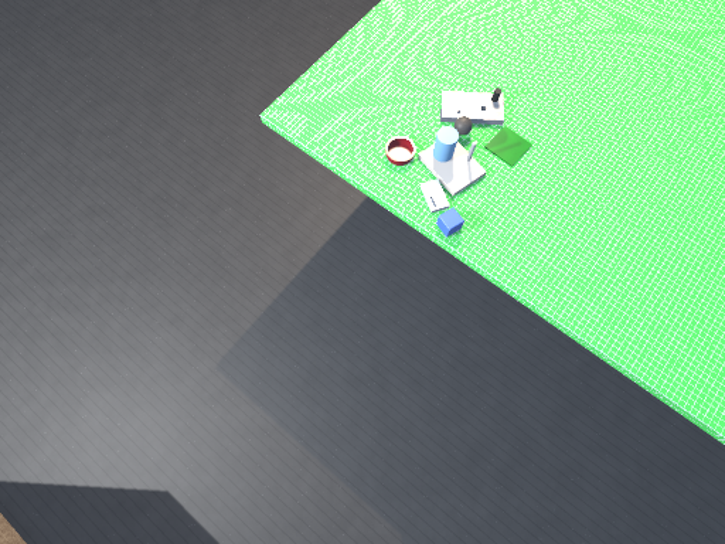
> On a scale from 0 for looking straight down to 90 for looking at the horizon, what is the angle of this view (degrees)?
20 degrees
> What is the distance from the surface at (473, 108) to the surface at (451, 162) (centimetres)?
15.1 cm
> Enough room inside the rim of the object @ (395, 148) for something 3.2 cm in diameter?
Yes
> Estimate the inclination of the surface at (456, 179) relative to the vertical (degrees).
89 degrees
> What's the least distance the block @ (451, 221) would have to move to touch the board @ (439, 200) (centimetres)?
1.7 cm
